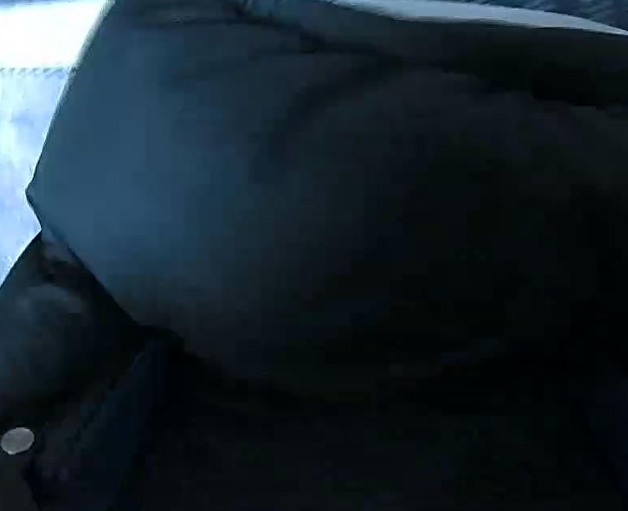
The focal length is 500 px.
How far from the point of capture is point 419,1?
0.768 feet

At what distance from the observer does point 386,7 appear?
235 millimetres

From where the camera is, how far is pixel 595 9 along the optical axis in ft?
0.703

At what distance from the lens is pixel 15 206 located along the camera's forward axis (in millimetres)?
219

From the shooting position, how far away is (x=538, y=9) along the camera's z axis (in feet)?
0.720
